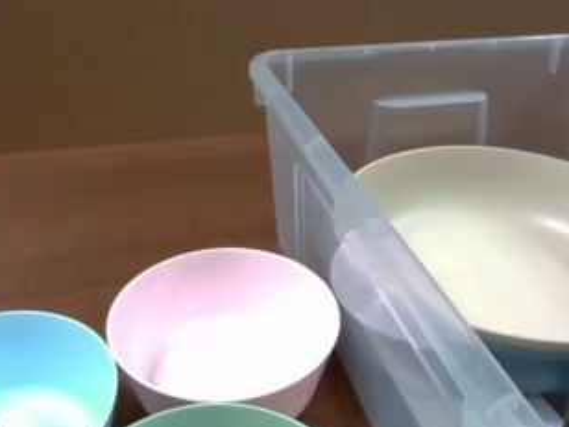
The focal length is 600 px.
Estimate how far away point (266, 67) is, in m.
0.38
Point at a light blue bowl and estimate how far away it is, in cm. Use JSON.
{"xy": [26, 359], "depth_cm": 31.4}
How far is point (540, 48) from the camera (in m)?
0.44
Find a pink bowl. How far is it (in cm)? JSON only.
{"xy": [224, 320], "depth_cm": 35.9}
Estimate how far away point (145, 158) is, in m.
0.57
